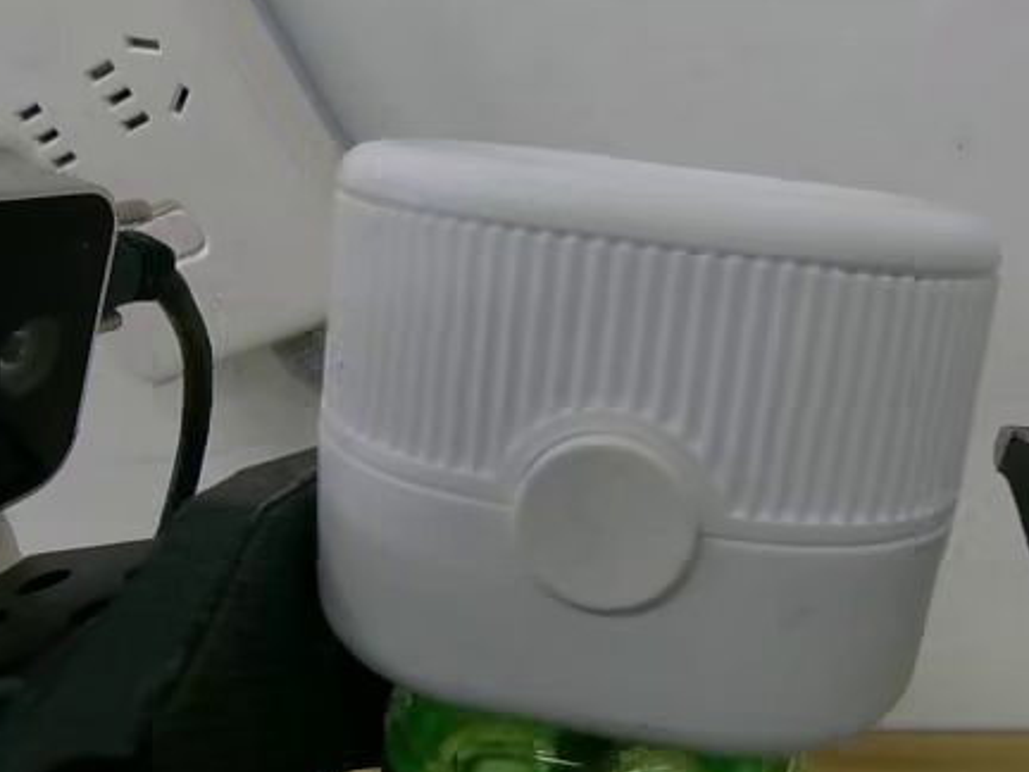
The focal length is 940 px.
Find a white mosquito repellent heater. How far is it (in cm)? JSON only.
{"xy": [644, 430], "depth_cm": 6.7}
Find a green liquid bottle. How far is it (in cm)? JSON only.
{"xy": [437, 768], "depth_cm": 8.1}
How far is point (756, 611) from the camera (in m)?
0.070
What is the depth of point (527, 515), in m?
0.066
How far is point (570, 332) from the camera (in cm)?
6.6
